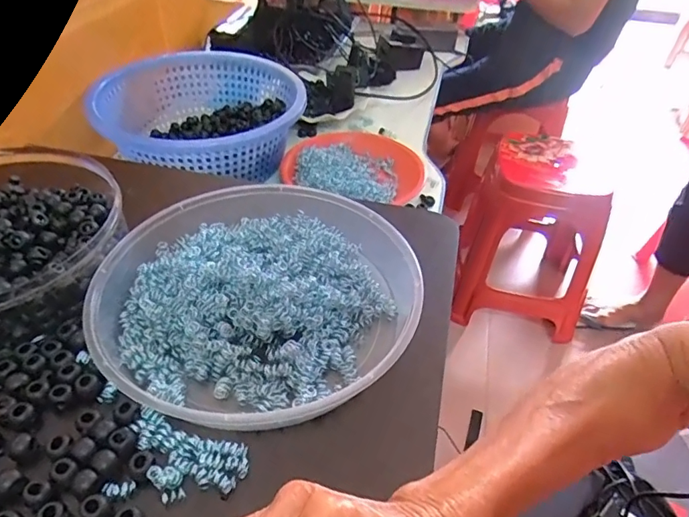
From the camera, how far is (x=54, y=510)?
266mm

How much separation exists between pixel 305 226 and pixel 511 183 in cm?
83.0

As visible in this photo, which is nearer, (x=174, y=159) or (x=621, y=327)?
(x=174, y=159)

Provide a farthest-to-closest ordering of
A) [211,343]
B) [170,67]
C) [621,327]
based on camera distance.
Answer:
1. [621,327]
2. [170,67]
3. [211,343]

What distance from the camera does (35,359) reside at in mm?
337

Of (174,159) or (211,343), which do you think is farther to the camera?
(174,159)

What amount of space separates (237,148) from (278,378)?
0.360 metres

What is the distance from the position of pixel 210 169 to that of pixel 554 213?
0.830m

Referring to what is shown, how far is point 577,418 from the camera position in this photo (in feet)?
0.945

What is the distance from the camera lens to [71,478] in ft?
0.918

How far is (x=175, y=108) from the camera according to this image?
0.792 metres

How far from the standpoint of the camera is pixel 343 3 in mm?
1051

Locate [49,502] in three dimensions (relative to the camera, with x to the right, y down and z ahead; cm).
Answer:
(-15.8, 13.1, 26.7)

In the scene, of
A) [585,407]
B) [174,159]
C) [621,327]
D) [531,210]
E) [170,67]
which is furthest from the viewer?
[621,327]

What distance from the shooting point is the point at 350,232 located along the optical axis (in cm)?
44.5

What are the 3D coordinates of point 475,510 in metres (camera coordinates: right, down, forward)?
(0.063, 0.122, 0.242)

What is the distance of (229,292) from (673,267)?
122.0 centimetres

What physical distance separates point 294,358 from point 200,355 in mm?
66

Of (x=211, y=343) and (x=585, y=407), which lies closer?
(x=585, y=407)

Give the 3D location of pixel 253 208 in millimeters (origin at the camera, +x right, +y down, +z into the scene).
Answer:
(-84, -46, 460)

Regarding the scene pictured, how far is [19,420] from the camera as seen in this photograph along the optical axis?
0.305 meters

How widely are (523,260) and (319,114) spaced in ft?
3.850

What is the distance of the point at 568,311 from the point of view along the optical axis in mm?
1310
